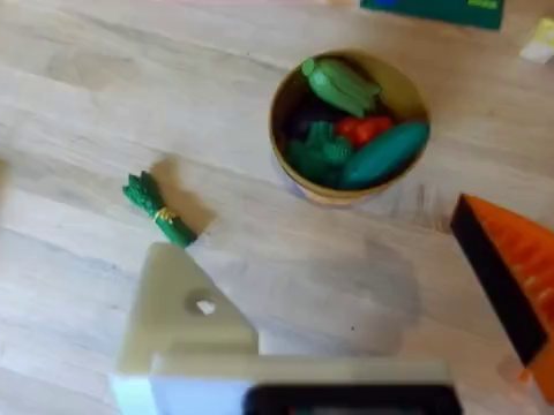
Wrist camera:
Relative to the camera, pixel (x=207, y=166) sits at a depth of forty-eight centimetres.
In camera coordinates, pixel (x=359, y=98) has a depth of forty-three centimetres.
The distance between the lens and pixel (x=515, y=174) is forty-eight centimetres.
